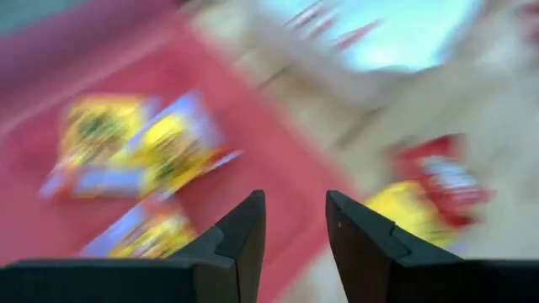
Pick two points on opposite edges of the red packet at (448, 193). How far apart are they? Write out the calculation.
Actual size ~ 7.9 cm
Opposite edges: (424, 144), (464, 226)
Size in pixels = sqrt((464 - 424)**2 + (226 - 144)**2) = 91 px
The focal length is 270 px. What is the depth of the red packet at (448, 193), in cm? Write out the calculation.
Depth = focal length * actual size / size in pixels = 270 * 7.9 / 91 = 23.4 cm
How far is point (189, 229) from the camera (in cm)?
22.1
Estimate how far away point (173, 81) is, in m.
0.269
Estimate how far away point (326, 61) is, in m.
0.250
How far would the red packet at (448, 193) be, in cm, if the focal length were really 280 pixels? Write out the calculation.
Depth = focal length * actual size / size in pixels = 280 * 7.9 / 91 = 24.3 cm
